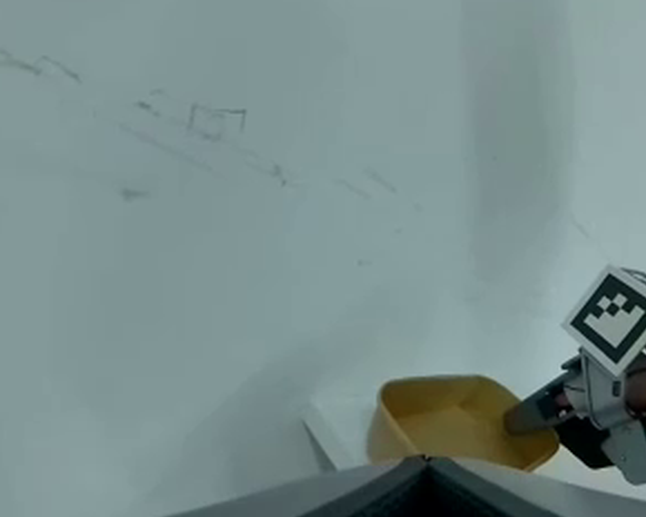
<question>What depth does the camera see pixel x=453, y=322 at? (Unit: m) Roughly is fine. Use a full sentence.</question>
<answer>Relative to the camera, pixel x=453, y=322 sits at a depth of 0.37 metres.</answer>
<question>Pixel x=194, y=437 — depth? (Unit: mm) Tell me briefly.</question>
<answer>Pixel x=194, y=437 sits 255 millimetres from the camera.</answer>
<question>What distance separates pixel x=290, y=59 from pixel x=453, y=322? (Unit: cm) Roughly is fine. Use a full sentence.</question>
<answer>The vector from pixel x=290, y=59 to pixel x=453, y=322 has a length of 31 centimetres.</answer>
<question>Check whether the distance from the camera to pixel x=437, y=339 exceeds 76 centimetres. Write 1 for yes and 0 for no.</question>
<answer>0</answer>
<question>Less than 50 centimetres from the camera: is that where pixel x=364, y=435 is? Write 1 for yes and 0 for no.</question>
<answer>1</answer>
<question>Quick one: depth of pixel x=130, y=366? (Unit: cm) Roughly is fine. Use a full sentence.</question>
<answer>In this image, the depth of pixel x=130, y=366 is roughly 22 centimetres.</answer>
